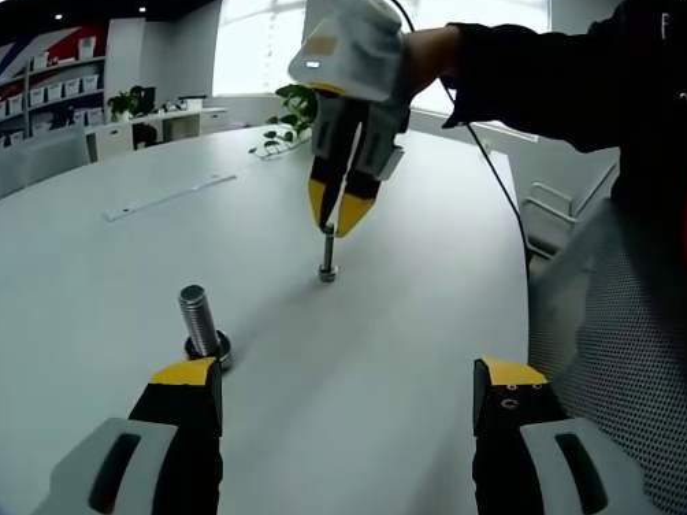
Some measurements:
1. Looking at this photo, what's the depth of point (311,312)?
25.9 cm
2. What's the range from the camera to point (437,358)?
22.5 cm
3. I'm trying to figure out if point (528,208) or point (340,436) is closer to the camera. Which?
Point (340,436)
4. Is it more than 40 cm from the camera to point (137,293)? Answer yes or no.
No
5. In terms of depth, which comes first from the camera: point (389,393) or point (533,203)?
Point (389,393)
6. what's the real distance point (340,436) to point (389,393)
5.0 cm
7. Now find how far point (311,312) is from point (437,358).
11.8 cm
